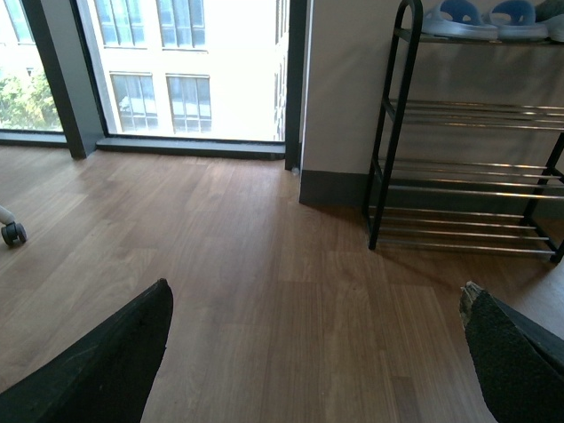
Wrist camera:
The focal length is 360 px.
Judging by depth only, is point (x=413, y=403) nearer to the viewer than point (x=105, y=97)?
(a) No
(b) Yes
(b)
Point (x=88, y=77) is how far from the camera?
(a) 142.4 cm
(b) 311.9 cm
(a)
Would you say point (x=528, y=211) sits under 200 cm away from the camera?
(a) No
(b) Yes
(b)
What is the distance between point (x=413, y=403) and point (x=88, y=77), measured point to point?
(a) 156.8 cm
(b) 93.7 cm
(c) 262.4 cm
(a)
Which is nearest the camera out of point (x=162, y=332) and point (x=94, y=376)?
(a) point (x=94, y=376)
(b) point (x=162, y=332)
(a)
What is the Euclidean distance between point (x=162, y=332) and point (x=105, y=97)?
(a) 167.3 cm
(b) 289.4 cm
(a)
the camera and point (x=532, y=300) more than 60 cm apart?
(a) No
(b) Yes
(b)
